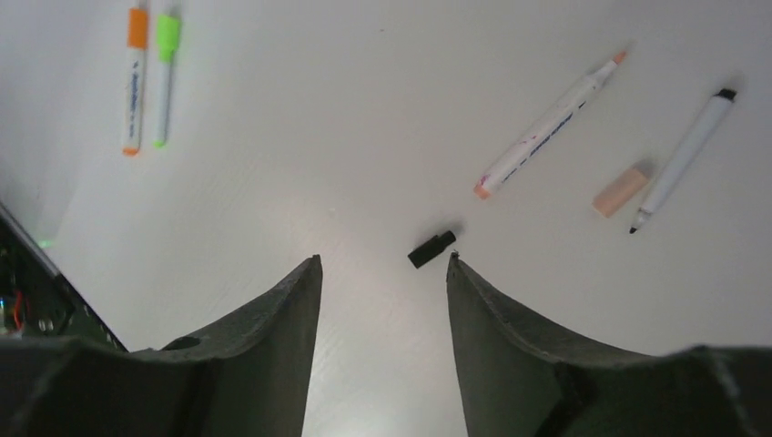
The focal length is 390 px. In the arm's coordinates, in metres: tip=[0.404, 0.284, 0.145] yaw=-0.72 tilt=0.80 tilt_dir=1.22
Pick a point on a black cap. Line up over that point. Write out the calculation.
Black cap: pixel (432, 248)
Where the gripper would land: (450, 216)
Offset right in the image ~ -0.009 m
Offset up in the image ~ -0.021 m
Image right, in the arm's axes = (cos(yaw), sin(yaw)) = (cos(-0.72), sin(-0.72)) = (0.752, -0.659)
Image up, in the arm's axes = (-sin(yaw), cos(yaw)) = (0.659, 0.752)
Move = offset right * image right + offset up * image up = -0.009 * (0.752, -0.659) + (-0.021) * (0.659, 0.752) = (-0.021, -0.010) m
Target = tip + move = (0.404, 0.284) + (-0.021, -0.010) = (0.383, 0.274) m
Distance to move = sqrt((-0.021)**2 + (-0.010)**2) = 0.023 m
Lined up before moving (within 0.02 m)? 0.023 >= 0.02, so no
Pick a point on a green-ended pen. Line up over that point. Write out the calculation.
Green-ended pen: pixel (167, 32)
Where the gripper would land: (450, 216)
Offset right in the image ~ -0.226 m
Offset up in the image ~ 0.137 m
Image right, in the arm's axes = (cos(yaw), sin(yaw)) = (cos(-0.72), sin(-0.72)) = (0.752, -0.659)
Image up, in the arm's axes = (-sin(yaw), cos(yaw)) = (0.659, 0.752)
Move = offset right * image right + offset up * image up = -0.226 * (0.752, -0.659) + 0.137 * (0.659, 0.752) = (-0.080, 0.252) m
Target = tip + move = (0.404, 0.284) + (-0.080, 0.252) = (0.324, 0.536) m
Distance to move = sqrt((-0.080)**2 + 0.252**2) = 0.264 m
Lined up before moving (within 0.02 m)? 0.264 >= 0.02, so no
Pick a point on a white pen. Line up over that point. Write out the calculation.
White pen: pixel (719, 104)
Where the gripper would land: (450, 216)
Offset right in the image ~ 0.142 m
Offset up in the image ~ 0.069 m
Image right, in the arm's axes = (cos(yaw), sin(yaw)) = (cos(-0.72), sin(-0.72)) = (0.752, -0.659)
Image up, in the arm's axes = (-sin(yaw), cos(yaw)) = (0.659, 0.752)
Move = offset right * image right + offset up * image up = 0.142 * (0.752, -0.659) + 0.069 * (0.659, 0.752) = (0.152, -0.042) m
Target = tip + move = (0.404, 0.284) + (0.152, -0.042) = (0.556, 0.242) m
Distance to move = sqrt(0.152**2 + (-0.042)**2) = 0.158 m
Lined up before moving (within 0.02 m)? 0.158 >= 0.02, so no
